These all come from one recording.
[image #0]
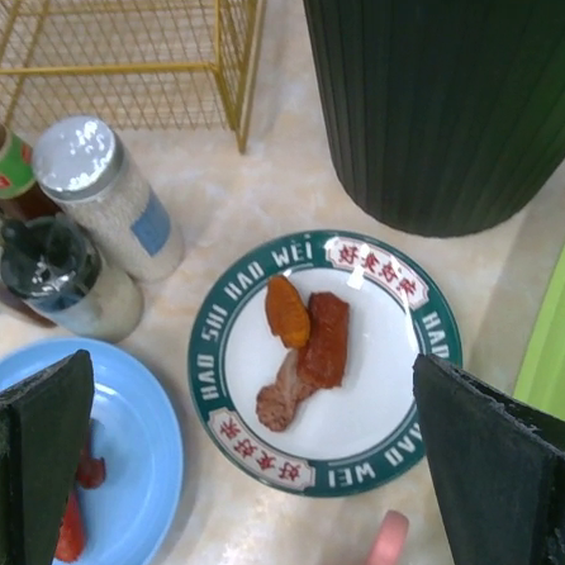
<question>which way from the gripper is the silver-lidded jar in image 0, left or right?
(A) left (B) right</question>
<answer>(A)</answer>
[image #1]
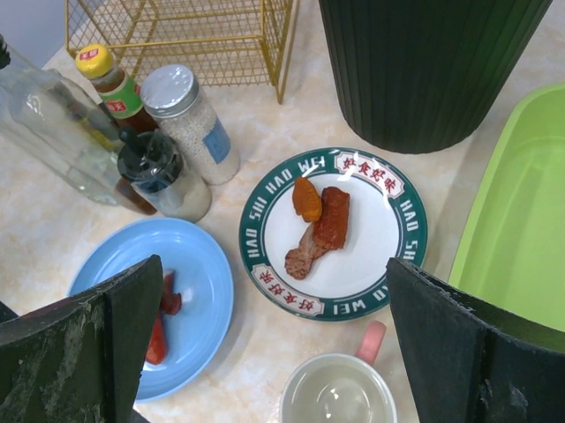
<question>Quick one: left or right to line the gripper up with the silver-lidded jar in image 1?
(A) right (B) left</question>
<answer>(B)</answer>
